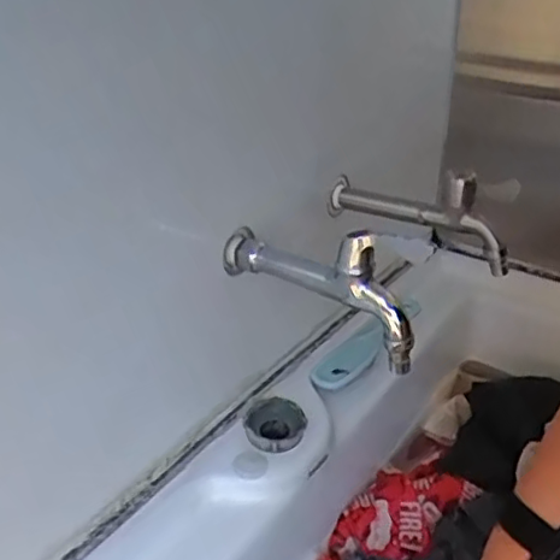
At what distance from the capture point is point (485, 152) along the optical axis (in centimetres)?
95.3

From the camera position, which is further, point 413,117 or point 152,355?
point 413,117

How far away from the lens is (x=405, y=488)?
0.653m

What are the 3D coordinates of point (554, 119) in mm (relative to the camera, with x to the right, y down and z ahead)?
(389, -227, 967)

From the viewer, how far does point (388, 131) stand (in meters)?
0.741

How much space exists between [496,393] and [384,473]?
18.3cm

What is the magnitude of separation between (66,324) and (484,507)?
0.414 metres

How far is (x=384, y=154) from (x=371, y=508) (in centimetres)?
36.1

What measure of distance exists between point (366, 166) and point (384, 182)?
0.149ft

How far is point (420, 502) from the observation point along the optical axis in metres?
0.636

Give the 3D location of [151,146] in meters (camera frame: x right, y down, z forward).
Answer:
(-0.083, -0.087, 0.461)

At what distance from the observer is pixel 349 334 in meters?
0.737

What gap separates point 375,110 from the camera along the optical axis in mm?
715

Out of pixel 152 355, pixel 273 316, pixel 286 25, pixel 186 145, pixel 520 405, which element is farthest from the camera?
pixel 520 405

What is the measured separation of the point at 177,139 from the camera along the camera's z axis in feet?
1.577

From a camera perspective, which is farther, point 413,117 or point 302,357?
point 413,117

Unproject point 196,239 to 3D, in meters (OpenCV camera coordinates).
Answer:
(-0.067, -0.033, 0.575)

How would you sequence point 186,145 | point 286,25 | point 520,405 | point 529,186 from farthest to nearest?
1. point 529,186
2. point 520,405
3. point 286,25
4. point 186,145

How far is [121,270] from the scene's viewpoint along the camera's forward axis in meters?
0.537

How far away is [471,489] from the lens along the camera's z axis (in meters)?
0.663

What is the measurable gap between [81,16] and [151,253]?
265 millimetres

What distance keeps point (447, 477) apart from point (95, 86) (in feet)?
1.606

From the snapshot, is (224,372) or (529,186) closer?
(224,372)
